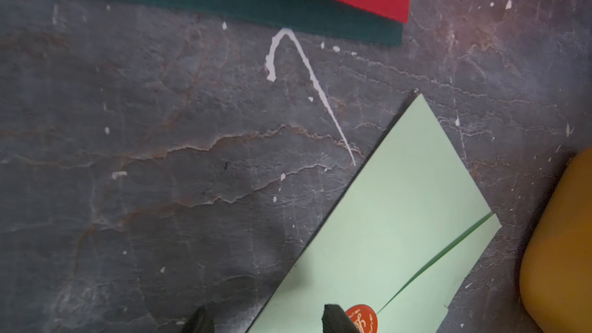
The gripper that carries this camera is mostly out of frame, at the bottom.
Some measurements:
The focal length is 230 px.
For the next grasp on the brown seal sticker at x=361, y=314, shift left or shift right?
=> Right
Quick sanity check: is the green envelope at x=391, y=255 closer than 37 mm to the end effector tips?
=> No
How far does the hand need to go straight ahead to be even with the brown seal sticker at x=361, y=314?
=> 20 mm
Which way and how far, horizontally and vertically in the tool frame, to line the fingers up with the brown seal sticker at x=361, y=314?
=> 50 mm right, 23 mm down
